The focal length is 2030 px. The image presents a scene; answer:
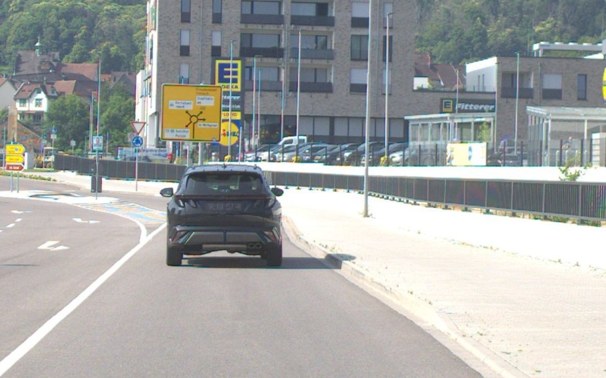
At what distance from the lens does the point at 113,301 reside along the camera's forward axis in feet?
80.7

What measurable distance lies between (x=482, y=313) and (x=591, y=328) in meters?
1.76

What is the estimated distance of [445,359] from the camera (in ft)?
56.8

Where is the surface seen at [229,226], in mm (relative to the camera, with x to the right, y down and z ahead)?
(-1140, 584, 31496)

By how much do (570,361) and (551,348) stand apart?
1361 millimetres

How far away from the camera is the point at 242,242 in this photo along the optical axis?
31496 mm

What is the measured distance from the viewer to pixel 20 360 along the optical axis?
16.5 m

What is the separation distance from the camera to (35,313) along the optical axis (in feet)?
72.5

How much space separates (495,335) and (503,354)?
78.4 inches

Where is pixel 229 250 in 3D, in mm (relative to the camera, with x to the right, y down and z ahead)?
(-1148, 952, 31651)

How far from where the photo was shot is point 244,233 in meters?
31.5

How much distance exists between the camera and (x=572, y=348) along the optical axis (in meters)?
17.8

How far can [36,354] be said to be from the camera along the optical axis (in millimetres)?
17185

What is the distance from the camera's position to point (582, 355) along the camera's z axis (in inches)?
678

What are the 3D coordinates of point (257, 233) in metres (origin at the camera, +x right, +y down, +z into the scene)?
(-0.71, 0.69, 31.60)

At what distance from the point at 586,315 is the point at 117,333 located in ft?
16.6

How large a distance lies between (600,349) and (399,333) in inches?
109

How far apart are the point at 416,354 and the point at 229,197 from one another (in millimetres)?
14025
